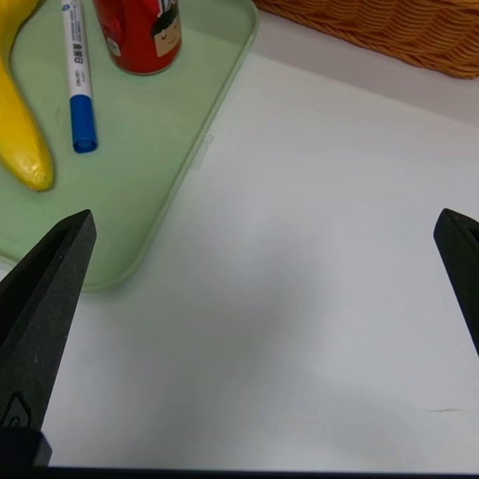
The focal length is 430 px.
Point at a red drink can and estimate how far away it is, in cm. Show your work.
Location: (141, 24)
Opposite edges: (104, 37), (181, 37)
Apparent span = 181 - 104 = 77 px
Actual span ≈ 5.3 cm
Distance from the camera = focal length * actual span / apparent span = 430 * 5.3 / 77 = 29.6 cm
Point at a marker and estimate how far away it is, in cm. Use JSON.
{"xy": [85, 142], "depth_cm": 29.1}
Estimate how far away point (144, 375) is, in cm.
24.7
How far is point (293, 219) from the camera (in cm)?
28.7
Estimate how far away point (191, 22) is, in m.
0.345
